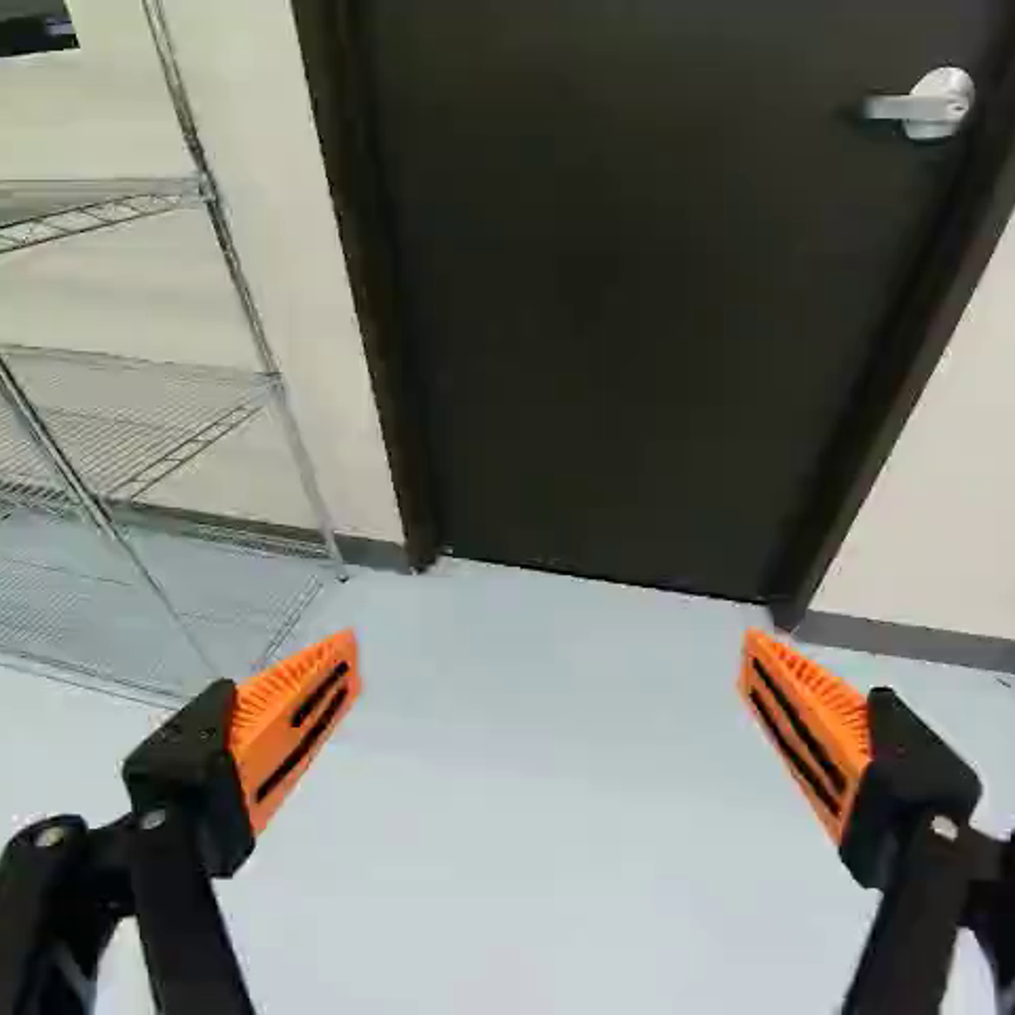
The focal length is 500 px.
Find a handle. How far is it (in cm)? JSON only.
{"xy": [929, 106], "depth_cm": 65.2}
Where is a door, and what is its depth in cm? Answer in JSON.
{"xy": [624, 320], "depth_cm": 93.0}
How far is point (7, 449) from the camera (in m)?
1.373
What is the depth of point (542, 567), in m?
1.377
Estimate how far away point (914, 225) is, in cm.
75.7
